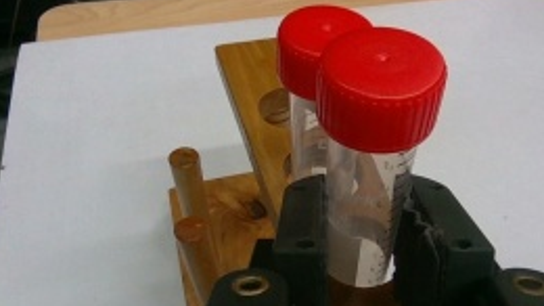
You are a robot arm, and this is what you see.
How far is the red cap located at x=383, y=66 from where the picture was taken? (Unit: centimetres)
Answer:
Approximately 6.7 centimetres.
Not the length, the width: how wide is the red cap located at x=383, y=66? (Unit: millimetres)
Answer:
Approximately 18 millimetres.
